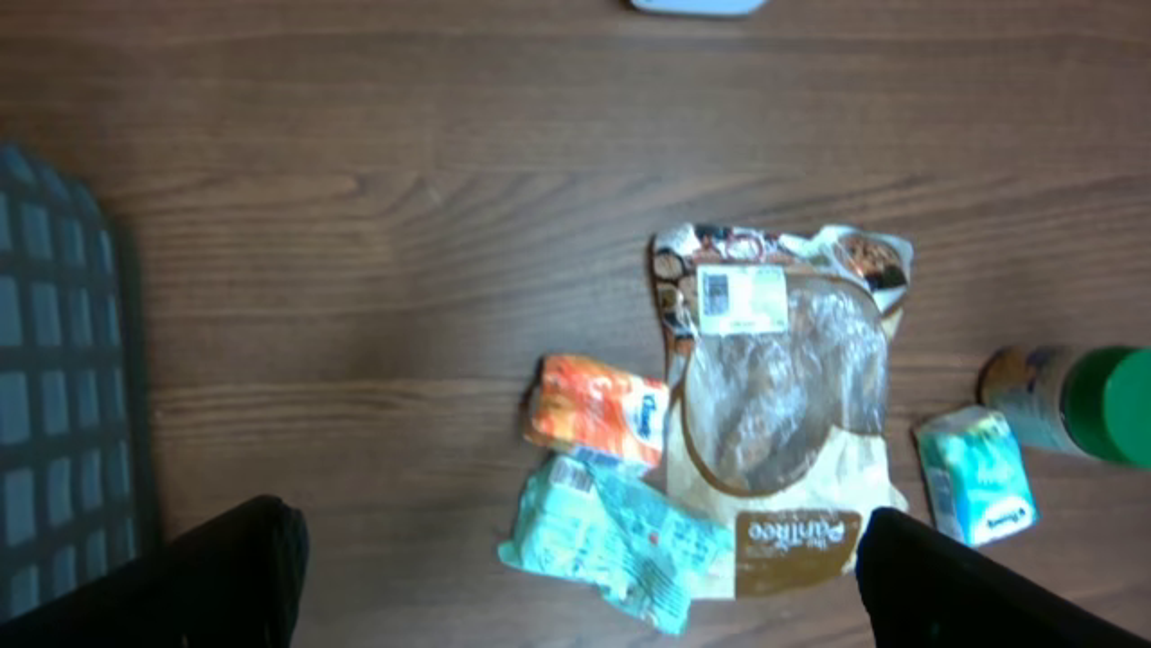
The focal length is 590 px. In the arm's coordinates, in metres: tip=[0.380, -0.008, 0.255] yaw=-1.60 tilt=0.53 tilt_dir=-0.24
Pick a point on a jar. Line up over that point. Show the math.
Jar: pixel (1069, 393)
Spot straight below the gripper: (522, 406)
Error right in the picture ≈ 0.304 m
Error up in the picture ≈ 0.013 m
Picture right, in the arm's axes = (cos(yaw), sin(yaw)) = (cos(-1.60), sin(-1.60)) = (-0.029, -1.000)
Picture up, in the arm's axes = (-sin(yaw), cos(yaw)) = (1.000, -0.029)
Move = error right × picture right + error up × picture up = 0.304 × (-0.029, -1.000) + 0.013 × (1.000, -0.029) = (0.004, -0.304) m
New position = tip + move = (0.380, -0.008) + (0.004, -0.304) = (0.384, -0.312) m
Length of the move = √(0.004² + (-0.304)²) = 0.304 m
Lined up already (within 0.02 m)? 0.304 ≥ 0.02, so no
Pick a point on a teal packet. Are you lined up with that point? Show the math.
Teal packet: pixel (601, 533)
Spot straight below the gripper: (522, 406)
Error right in the picture ≈ 0.046 m
Error up in the picture ≈ -0.072 m
Picture right, in the arm's axes = (cos(yaw), sin(yaw)) = (cos(-1.60), sin(-1.60)) = (-0.029, -1.000)
Picture up, in the arm's axes = (-sin(yaw), cos(yaw)) = (1.000, -0.029)
Move = error right × picture right + error up × picture up = 0.046 × (-0.029, -1.000) + (-0.072) × (1.000, -0.029) = (-0.073, -0.044) m
New position = tip + move = (0.380, -0.008) + (-0.073, -0.044) = (0.307, -0.052) m
Length of the move = √((-0.073)² + (-0.044)²) = 0.085 m
Lined up (within 0.02 m)? 0.085 ≥ 0.02, so no
